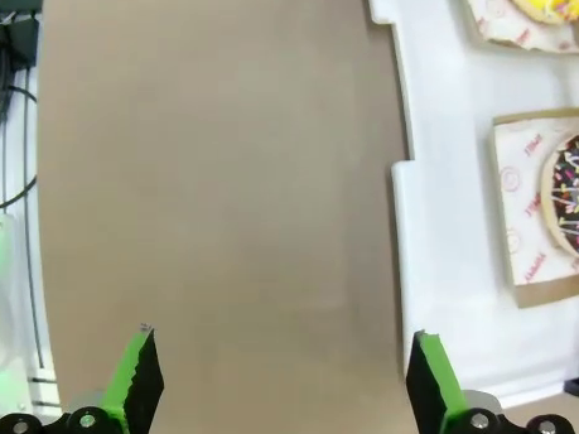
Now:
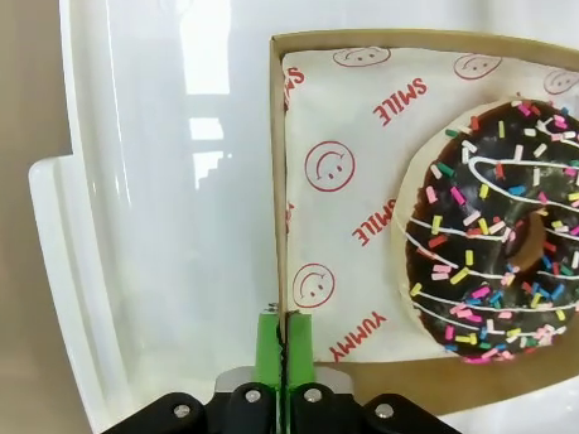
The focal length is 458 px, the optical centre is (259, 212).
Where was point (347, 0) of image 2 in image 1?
[513, 99]
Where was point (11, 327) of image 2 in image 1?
[340, 270]
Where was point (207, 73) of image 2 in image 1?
[462, 129]
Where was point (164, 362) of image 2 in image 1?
[442, 277]
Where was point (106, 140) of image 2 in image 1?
[422, 156]
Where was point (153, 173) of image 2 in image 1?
[441, 174]
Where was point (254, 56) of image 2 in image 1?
[480, 123]
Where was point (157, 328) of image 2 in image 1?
[440, 256]
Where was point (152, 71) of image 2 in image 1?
[439, 126]
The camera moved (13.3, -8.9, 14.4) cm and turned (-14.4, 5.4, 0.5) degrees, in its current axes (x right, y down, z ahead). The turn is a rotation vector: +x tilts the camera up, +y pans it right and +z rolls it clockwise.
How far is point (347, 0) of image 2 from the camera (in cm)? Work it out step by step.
Same point in image 1: (513, 99)
Lens distortion: too large to triangulate
Estimated depth ≈ 14.3 cm
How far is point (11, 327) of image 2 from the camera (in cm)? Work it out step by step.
Same point in image 1: (340, 270)
Lens distortion: too large to triangulate
Estimated depth ≈ 17.2 cm
